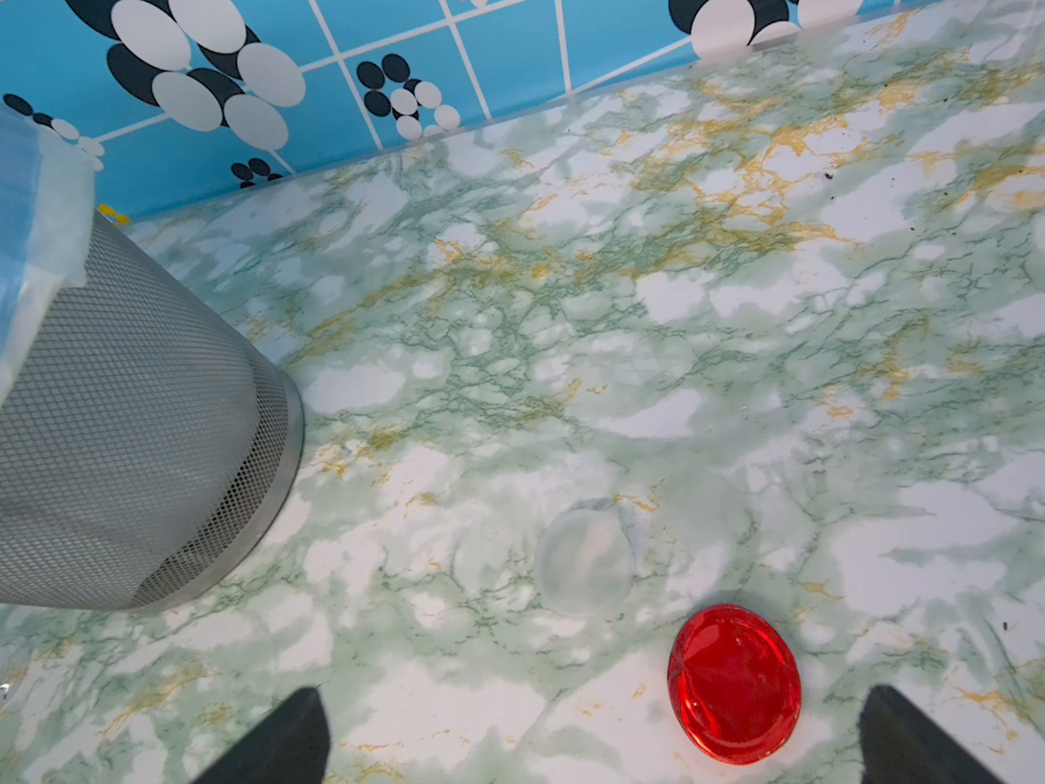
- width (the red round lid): 6.1 centimeters
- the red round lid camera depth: 26.4 centimeters
